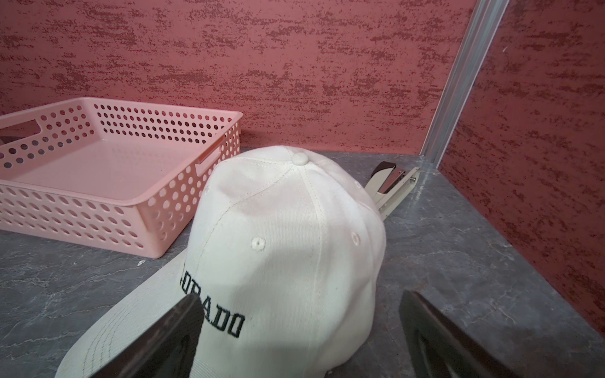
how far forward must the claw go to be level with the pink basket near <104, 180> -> Approximately 23.6cm
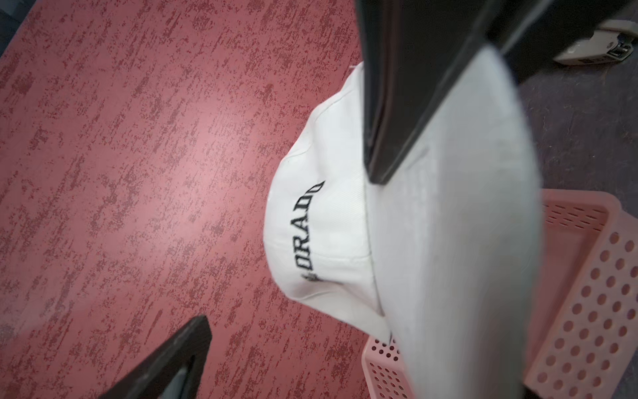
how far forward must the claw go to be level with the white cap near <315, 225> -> Approximately 4.3cm
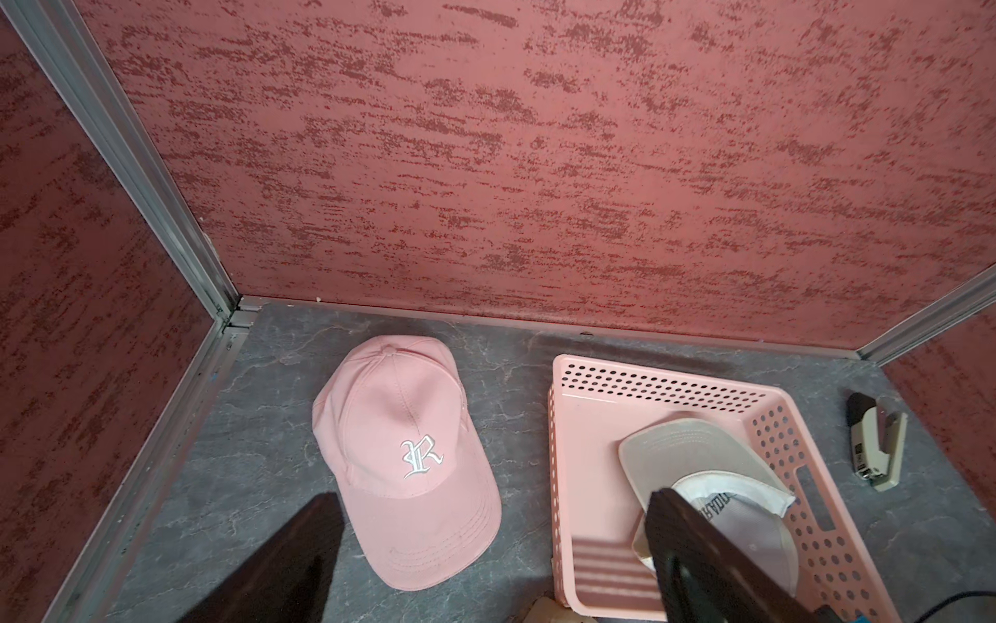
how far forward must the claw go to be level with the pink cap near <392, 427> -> Approximately 20.7cm
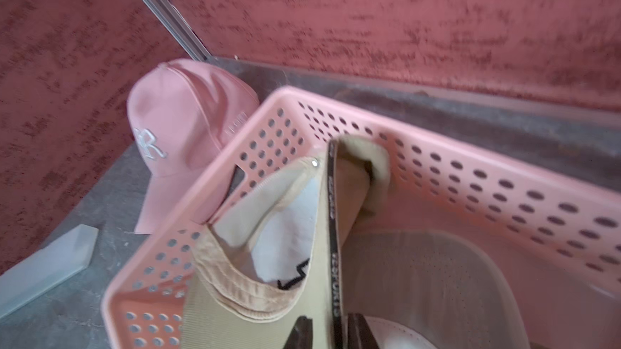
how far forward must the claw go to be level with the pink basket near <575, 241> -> Approximately 5.4cm
